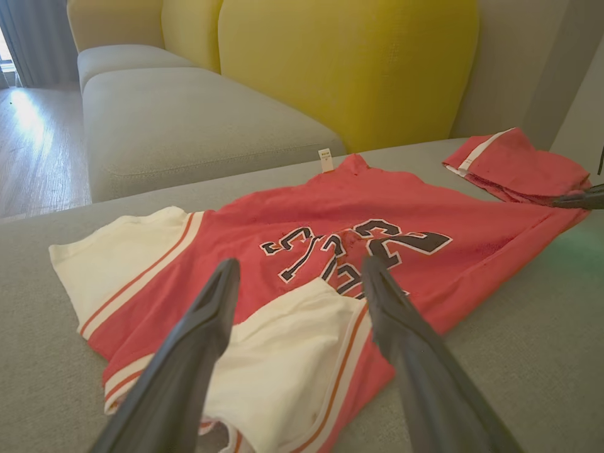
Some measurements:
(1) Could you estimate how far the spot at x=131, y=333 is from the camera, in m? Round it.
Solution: The depth is 0.21 m.
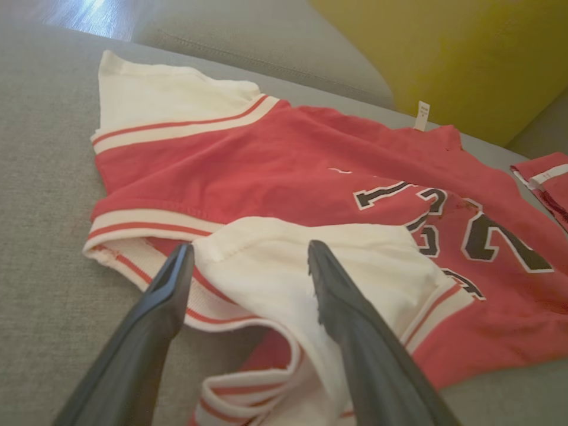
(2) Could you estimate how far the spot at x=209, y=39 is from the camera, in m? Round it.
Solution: The depth is 0.49 m.
